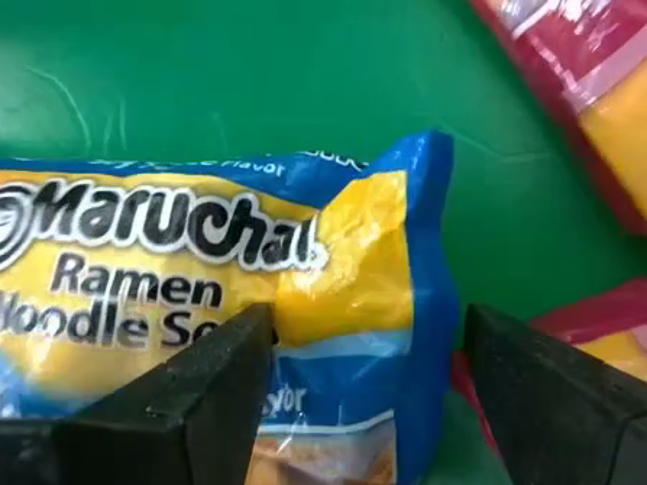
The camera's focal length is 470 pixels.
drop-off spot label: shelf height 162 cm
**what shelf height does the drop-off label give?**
162 cm

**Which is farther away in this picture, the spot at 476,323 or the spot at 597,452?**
The spot at 476,323 is more distant.

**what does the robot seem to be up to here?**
picking up a ramen packet

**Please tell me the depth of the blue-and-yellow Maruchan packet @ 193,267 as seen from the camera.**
Maybe 3.9 in.

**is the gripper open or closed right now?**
the gripper is open, with its two dark fingers spread apart.

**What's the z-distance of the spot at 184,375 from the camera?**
I'd say 2.8 in.

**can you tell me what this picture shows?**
a blue and yellow maruchan ramen packet lies on a green surface near two dark gripper fingers, with red and yellow packaging off to the right.

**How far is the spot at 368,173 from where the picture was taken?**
Around 3.6 in.

